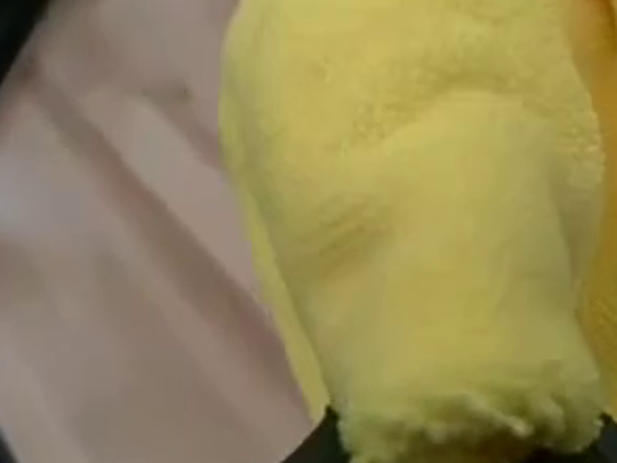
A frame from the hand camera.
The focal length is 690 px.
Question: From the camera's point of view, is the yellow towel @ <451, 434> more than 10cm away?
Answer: no

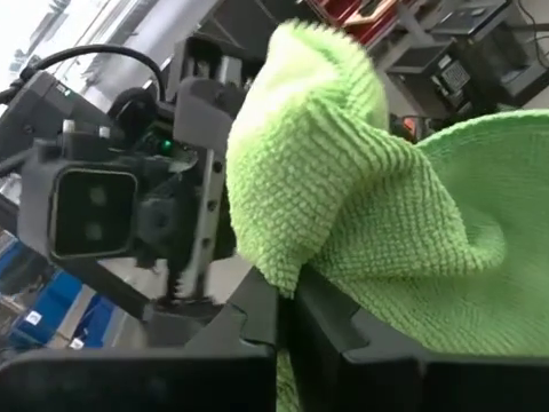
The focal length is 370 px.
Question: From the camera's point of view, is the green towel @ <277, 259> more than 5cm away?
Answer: yes

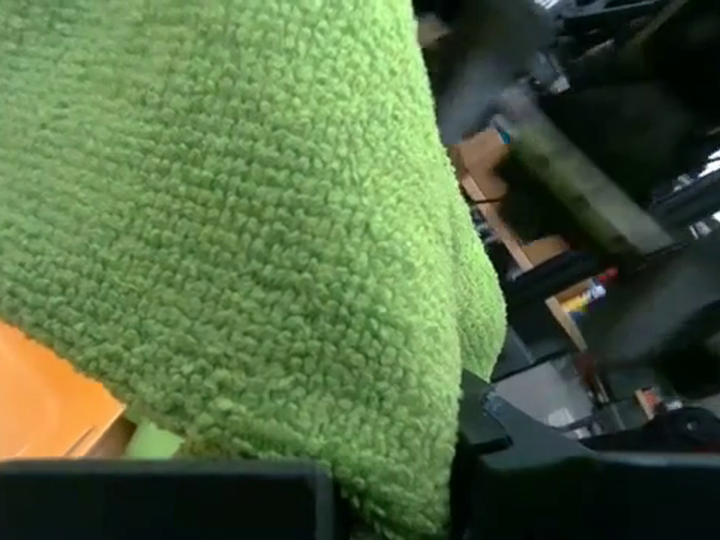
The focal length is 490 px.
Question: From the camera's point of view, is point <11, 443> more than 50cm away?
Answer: no

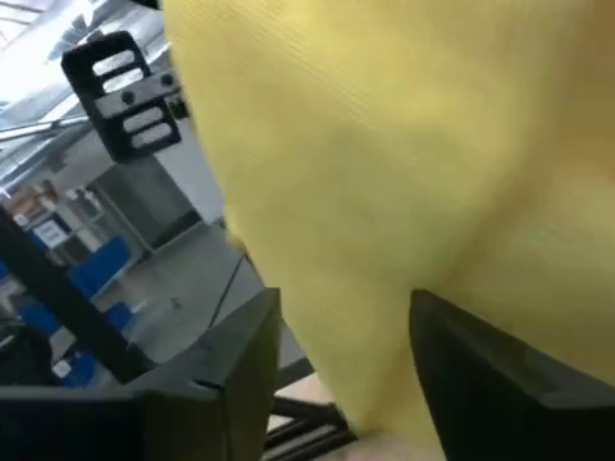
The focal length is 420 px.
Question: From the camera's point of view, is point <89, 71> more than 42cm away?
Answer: no

